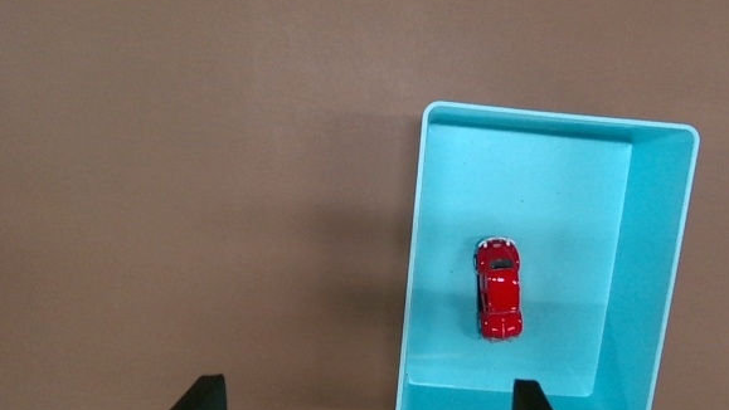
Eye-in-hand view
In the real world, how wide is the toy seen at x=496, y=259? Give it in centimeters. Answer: The span of the toy seen at x=496, y=259 from edge to edge is 4.1 cm.
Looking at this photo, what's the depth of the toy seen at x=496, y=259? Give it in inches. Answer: The toy seen at x=496, y=259 is at a depth of 19.7 in.
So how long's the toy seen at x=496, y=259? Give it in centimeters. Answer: From one end to the other, the toy seen at x=496, y=259 is roughly 10.4 cm.
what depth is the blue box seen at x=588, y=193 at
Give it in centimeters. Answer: In this image, the depth of the blue box seen at x=588, y=193 is roughly 52.7 cm.
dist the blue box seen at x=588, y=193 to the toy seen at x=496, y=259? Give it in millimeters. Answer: Measured in 3D, the distance from the blue box seen at x=588, y=193 to the toy seen at x=496, y=259 is 129 mm.
